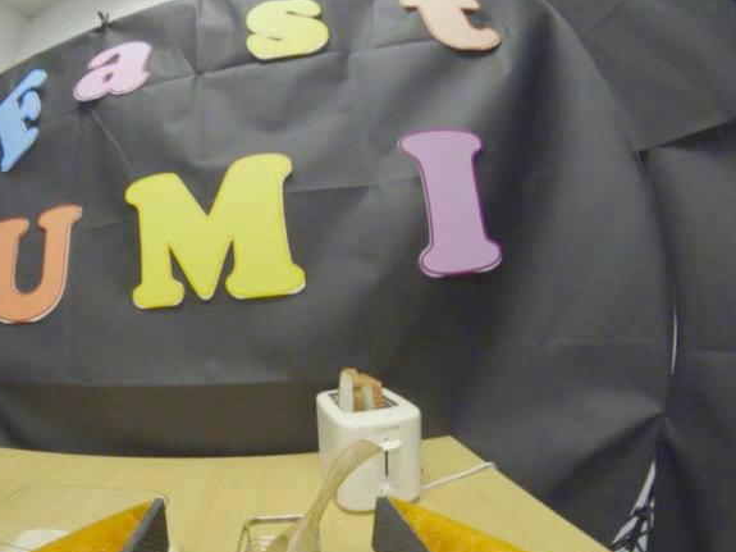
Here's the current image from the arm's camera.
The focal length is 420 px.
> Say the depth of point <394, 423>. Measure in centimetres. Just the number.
51.0
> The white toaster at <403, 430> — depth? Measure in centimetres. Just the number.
51.1
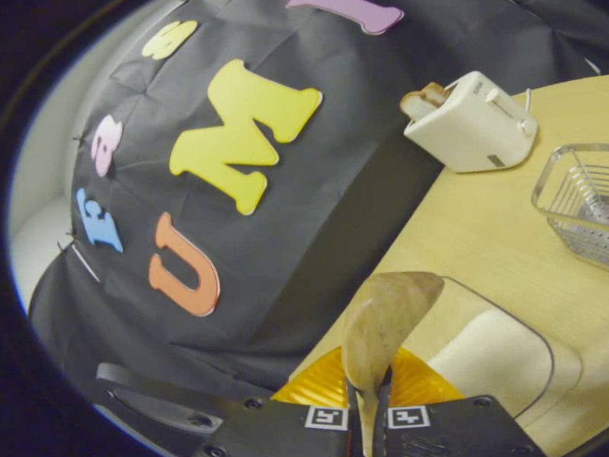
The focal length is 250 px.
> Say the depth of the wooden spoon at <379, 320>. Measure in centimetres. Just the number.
8.5
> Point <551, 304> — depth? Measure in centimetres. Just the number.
14.7
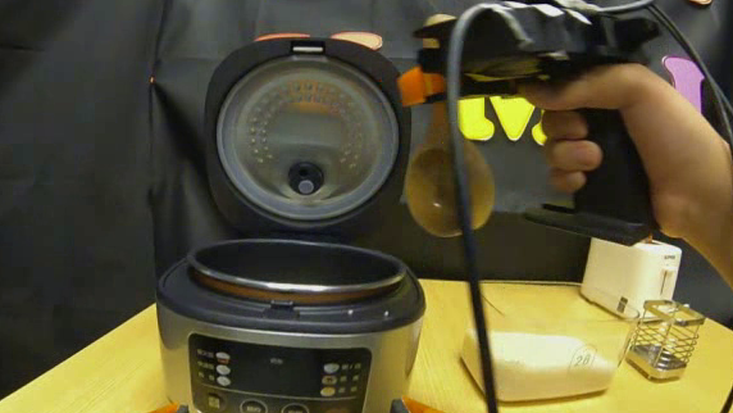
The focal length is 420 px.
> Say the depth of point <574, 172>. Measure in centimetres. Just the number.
19.3
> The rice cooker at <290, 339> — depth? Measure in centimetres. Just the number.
23.7
